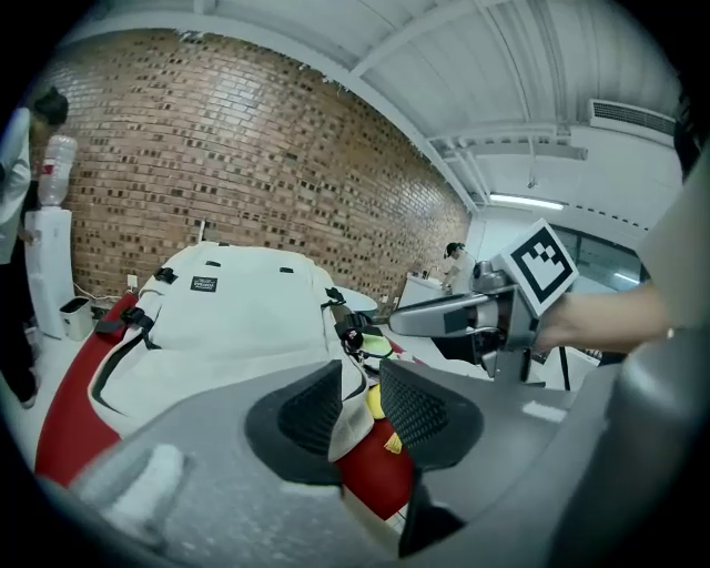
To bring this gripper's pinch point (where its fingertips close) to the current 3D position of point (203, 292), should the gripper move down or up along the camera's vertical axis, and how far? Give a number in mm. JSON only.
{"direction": "up", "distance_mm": 32}

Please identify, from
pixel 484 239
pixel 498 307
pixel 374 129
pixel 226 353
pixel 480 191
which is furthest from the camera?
pixel 484 239

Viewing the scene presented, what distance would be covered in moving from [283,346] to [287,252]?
0.900 feet

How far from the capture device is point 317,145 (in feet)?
3.813

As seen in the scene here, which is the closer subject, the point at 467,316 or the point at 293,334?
the point at 467,316

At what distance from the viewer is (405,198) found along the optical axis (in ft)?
6.250

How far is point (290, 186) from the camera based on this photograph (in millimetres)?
1168

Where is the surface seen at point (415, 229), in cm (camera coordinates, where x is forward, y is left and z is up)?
(217.6, -78.6, 69.0)

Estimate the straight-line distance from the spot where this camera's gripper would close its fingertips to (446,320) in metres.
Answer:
0.083

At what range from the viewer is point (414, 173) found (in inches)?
73.56

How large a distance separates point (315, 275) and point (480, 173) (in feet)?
9.749

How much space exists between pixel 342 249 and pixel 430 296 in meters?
1.343

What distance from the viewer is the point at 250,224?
3.581 feet

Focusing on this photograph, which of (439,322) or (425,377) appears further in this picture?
(439,322)

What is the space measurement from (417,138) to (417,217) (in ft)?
3.450

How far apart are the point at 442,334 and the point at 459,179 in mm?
3708

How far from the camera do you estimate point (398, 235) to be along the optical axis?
6.656 ft

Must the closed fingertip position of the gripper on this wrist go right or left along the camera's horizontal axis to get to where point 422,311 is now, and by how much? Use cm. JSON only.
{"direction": "right", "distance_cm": 5.3}

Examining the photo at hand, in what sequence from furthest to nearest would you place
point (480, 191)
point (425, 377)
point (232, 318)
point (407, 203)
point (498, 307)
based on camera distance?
point (480, 191), point (407, 203), point (232, 318), point (498, 307), point (425, 377)

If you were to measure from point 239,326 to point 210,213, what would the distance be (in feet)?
4.039

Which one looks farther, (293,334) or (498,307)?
(293,334)

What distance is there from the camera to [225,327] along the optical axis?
18.9 centimetres

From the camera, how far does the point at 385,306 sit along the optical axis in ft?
7.580

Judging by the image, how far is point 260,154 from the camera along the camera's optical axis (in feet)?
3.136

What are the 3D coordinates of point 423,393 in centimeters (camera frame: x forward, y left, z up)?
(6.2, -2.8, -5.0)

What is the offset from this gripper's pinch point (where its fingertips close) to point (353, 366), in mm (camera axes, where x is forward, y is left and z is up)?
(90, 14, -58)

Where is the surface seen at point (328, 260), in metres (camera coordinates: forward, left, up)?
(1.573, 0.275, 0.184)
